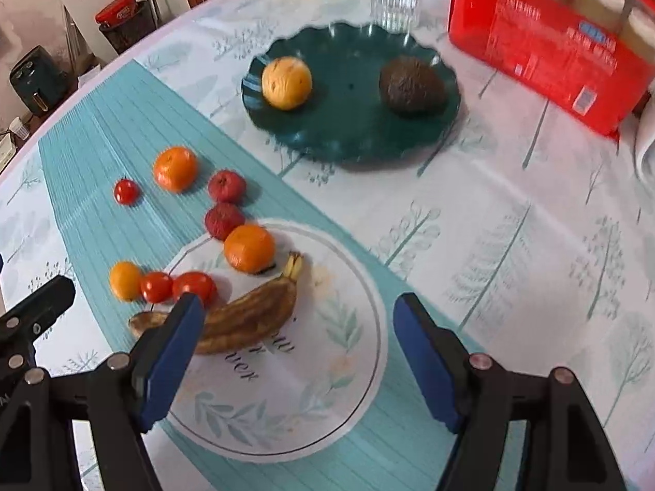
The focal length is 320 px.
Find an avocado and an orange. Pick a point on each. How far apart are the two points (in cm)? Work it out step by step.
Avocado: pixel (410, 86), depth ≈ 27.0 cm
Orange: pixel (174, 168), depth ≈ 27.9 cm
Difference in the image plane ≈ 23.5 cm
Depth difference = 27.9 − 27.0 = 0.9 cm
Straight-line distance = √(difference in the image plane² + depth difference²) = √(23.5² + 0.9²) = 23.5 cm
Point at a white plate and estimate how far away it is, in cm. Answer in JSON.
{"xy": [281, 399], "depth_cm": 20.6}
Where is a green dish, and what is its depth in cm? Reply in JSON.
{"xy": [344, 123], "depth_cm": 31.1}
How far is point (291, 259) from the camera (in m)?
0.243
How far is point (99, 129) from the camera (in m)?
0.379
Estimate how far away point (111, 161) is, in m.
0.342
